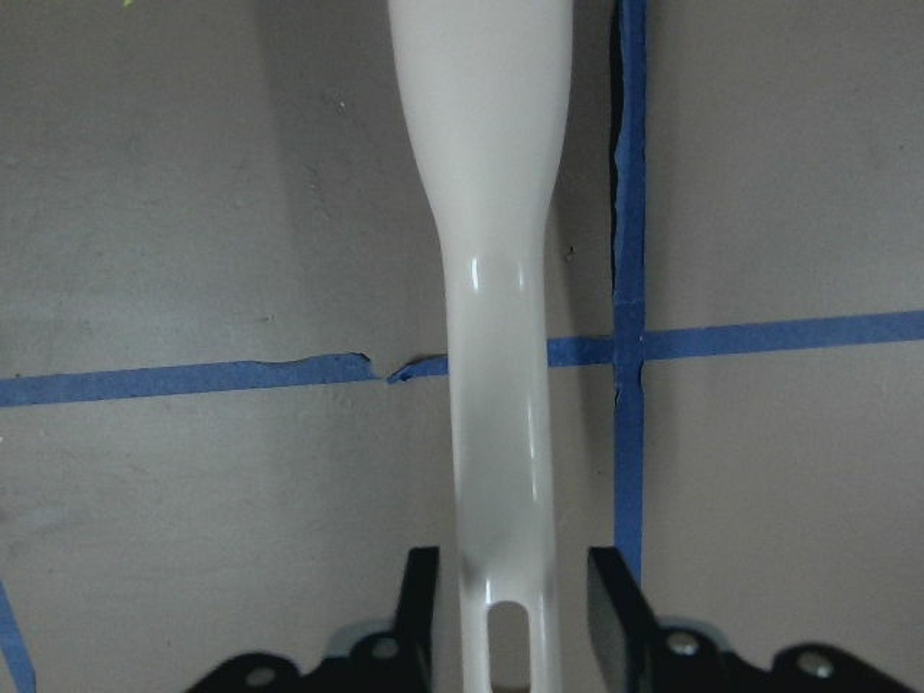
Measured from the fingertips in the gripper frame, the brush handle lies 0.008 m left, 0.117 m up and 0.017 m back.
